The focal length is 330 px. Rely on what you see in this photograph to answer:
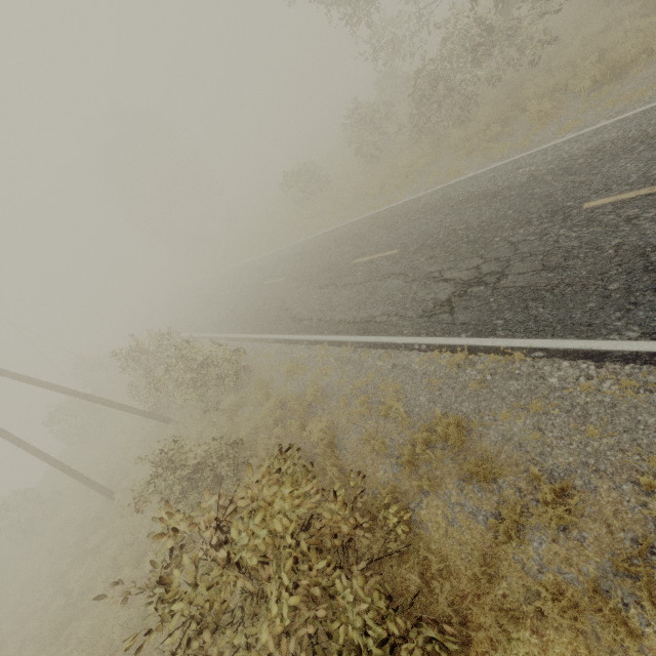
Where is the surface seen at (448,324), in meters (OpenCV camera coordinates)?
(2.82, -0.08, 7.68)

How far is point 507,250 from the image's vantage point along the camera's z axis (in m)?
7.85

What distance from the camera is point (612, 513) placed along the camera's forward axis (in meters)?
4.11

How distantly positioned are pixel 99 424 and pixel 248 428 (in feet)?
55.8

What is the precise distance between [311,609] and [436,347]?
17.9ft

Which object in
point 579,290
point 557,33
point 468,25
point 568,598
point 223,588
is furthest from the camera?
point 557,33

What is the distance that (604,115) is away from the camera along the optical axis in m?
9.23

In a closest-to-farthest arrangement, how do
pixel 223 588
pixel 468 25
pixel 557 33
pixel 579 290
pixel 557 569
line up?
1. pixel 223 588
2. pixel 557 569
3. pixel 579 290
4. pixel 468 25
5. pixel 557 33

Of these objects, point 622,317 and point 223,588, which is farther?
point 622,317

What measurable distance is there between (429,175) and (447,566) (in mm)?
13938

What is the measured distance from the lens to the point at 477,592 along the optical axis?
4.58 metres

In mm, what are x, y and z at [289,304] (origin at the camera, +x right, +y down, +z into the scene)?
(-1693, -1016, 14445)

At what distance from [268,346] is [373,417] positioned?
7.16m

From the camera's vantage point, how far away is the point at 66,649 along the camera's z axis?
934cm

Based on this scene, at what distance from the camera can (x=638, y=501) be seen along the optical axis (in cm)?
403

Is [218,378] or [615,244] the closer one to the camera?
[615,244]

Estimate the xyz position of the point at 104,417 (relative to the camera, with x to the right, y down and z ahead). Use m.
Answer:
(-14.52, 5.81, 21.27)

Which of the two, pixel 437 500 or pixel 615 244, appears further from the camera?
pixel 615 244

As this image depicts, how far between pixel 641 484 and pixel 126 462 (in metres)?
17.0

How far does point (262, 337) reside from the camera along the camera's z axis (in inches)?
563

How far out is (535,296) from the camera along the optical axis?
21.6 feet
